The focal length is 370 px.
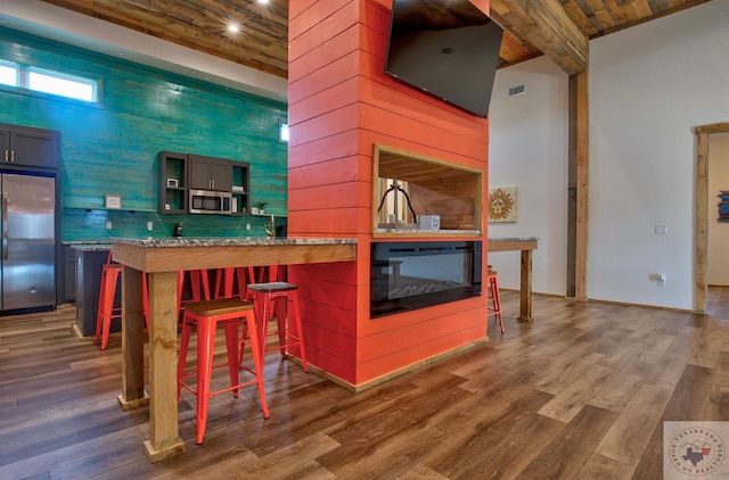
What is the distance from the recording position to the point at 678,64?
15.9ft

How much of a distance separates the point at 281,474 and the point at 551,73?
21.6 feet

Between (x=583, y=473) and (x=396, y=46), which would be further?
(x=396, y=46)

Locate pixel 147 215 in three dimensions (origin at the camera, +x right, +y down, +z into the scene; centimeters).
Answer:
(-344, -39, 592)

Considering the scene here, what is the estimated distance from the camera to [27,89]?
4887mm

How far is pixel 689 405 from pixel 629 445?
2.51 ft

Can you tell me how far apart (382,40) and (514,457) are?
99.3 inches

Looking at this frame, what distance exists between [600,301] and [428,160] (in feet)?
14.0

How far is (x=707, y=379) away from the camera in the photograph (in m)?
2.60

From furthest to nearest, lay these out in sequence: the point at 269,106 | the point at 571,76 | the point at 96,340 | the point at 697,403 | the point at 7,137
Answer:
the point at 269,106 → the point at 571,76 → the point at 7,137 → the point at 96,340 → the point at 697,403

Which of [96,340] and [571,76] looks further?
[571,76]

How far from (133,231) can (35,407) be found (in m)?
4.21

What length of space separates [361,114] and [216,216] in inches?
196

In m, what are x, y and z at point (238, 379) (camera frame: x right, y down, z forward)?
(-0.80, 0.89, 2.37)

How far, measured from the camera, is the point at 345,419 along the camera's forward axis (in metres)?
2.04

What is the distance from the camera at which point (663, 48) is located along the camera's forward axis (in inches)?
195

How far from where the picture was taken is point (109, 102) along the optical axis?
18.0ft

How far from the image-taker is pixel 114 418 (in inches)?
80.2

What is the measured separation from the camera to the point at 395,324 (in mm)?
2658

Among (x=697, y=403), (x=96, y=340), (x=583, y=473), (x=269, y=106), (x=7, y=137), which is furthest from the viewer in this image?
(x=269, y=106)

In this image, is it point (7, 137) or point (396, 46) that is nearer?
point (396, 46)

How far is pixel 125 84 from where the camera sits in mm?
5613

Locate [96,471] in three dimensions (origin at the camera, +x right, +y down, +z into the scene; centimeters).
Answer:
(-113, 97, 157)
